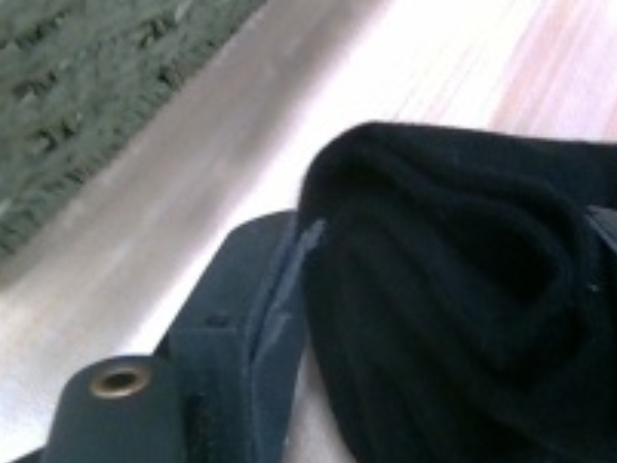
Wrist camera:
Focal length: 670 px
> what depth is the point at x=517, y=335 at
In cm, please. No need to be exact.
about 8 cm
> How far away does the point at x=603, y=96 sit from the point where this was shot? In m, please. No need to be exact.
about 0.18 m
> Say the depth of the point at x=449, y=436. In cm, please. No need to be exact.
about 9 cm
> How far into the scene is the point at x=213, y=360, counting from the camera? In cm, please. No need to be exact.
about 7 cm
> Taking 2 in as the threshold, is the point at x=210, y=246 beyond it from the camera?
yes
